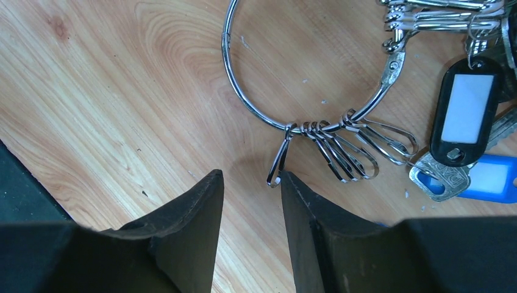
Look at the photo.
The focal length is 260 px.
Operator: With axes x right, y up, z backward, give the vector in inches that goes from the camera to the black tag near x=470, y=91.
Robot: [3.6, 0.9, -4.4]
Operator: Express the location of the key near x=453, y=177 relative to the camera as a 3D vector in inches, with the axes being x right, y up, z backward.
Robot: [3.7, -0.6, -4.9]
